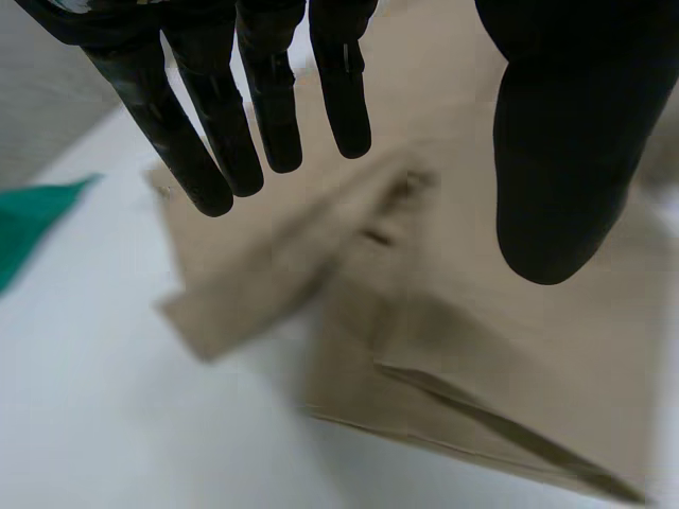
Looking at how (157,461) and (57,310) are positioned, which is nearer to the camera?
(157,461)

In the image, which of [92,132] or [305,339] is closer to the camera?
[305,339]

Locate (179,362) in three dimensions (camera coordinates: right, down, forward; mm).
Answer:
(-107, 69, 277)

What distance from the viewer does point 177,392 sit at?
0.263 m

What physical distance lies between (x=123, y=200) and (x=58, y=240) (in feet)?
0.253

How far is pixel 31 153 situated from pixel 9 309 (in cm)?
33.4

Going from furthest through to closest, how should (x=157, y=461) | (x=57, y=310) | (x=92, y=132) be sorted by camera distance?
1. (x=92, y=132)
2. (x=57, y=310)
3. (x=157, y=461)

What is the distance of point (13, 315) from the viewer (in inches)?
14.61

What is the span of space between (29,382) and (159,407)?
0.436ft

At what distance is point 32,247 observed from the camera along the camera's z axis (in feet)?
1.423

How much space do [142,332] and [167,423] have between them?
0.082 m

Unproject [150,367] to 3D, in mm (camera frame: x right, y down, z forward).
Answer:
(-130, 75, 283)

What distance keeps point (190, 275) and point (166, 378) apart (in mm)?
83

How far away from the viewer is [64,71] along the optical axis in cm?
59.4

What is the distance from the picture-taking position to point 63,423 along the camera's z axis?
10.93 inches

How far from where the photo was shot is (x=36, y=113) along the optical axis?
0.590 m

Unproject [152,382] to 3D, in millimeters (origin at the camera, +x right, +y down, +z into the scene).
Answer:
(-124, 82, 274)

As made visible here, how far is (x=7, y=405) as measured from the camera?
0.304 metres

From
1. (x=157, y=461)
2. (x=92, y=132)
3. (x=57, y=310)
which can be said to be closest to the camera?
(x=157, y=461)

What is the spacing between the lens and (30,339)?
343 millimetres

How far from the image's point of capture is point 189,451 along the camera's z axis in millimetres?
237

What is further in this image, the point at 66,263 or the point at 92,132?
the point at 92,132

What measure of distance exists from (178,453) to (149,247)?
19.5cm
